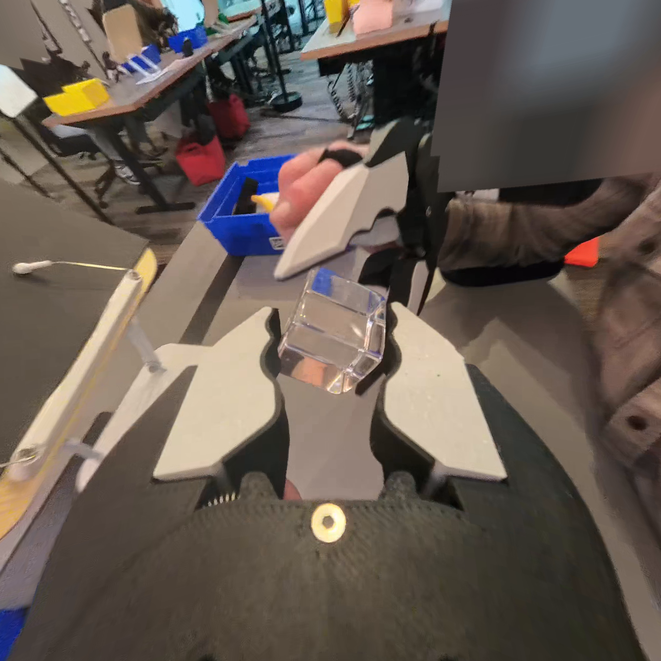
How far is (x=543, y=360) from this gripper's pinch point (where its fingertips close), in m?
0.350

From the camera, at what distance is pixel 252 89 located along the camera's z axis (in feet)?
11.454

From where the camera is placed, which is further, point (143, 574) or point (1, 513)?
point (1, 513)

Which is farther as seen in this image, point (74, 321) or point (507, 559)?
point (74, 321)

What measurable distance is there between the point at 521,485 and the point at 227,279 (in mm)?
577

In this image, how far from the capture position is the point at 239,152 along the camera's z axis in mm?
2783

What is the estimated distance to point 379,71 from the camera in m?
1.432

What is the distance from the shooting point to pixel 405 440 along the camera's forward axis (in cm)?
6.7

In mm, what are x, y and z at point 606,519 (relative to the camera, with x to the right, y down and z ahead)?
(261, 179, 262)

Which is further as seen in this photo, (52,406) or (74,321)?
(74,321)

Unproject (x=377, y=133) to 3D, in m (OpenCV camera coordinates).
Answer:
(0.023, -0.096, 0.136)

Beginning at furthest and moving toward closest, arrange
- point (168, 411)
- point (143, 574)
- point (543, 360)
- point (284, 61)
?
point (284, 61), point (543, 360), point (168, 411), point (143, 574)

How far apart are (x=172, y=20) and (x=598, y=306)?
396.1 centimetres

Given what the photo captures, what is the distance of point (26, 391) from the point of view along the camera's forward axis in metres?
0.232

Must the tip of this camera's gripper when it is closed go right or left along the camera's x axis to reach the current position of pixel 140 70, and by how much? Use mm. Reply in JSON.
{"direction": "left", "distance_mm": 1321}

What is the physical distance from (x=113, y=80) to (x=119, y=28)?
438 mm

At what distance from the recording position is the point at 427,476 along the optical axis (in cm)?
6.3

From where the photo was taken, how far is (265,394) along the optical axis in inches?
3.11

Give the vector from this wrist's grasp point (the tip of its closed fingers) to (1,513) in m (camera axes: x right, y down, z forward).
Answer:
(-0.239, 0.143, 0.058)

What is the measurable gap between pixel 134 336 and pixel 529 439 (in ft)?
1.445

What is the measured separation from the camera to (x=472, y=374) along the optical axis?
86 mm

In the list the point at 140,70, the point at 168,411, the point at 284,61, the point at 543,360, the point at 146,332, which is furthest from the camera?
the point at 284,61

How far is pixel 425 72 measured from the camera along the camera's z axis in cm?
169.1

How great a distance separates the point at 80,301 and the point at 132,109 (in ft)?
7.024

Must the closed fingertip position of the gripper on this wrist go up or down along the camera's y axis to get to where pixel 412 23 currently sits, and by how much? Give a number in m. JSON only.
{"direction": "up", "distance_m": 1.415}

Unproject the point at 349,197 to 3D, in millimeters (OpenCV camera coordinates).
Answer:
(8, -56, 116)

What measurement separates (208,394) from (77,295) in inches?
12.37
